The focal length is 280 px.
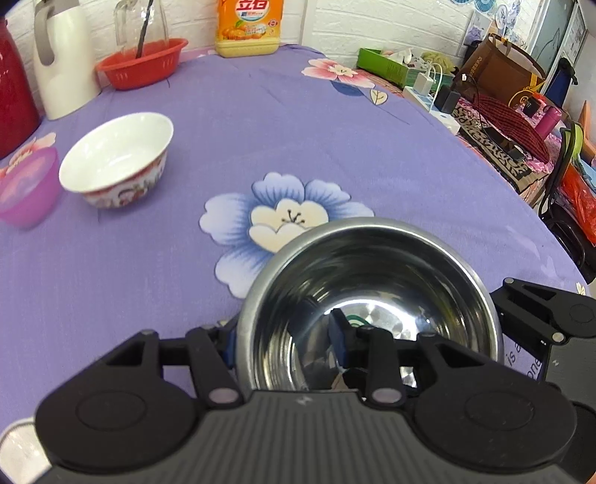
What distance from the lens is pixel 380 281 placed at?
0.16 meters

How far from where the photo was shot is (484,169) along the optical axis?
323mm

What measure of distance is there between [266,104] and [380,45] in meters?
0.70

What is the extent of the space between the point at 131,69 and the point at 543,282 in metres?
0.65

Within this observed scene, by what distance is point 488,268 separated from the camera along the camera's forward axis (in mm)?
218

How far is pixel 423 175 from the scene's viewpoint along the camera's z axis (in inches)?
11.19

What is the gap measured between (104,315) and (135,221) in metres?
0.09

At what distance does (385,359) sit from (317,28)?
82.7cm

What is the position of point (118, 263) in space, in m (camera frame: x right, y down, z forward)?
(-0.143, 0.012, 0.176)

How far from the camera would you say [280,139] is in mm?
288

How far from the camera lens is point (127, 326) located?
151 mm

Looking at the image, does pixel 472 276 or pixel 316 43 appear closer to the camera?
pixel 472 276

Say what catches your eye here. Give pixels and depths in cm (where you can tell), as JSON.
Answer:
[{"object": "pink plastic bowl", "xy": [26, 190]}, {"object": "steel bowl", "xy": [373, 283], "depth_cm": 16.4}]

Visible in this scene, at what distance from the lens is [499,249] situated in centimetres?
23.4

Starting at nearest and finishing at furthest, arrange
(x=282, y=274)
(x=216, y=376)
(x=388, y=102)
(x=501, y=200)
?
(x=216, y=376) → (x=282, y=274) → (x=501, y=200) → (x=388, y=102)

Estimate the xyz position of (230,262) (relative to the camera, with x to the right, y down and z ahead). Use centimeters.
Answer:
(-5.4, 1.1, 19.2)

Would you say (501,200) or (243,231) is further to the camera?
(501,200)

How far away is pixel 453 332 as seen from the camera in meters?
0.14
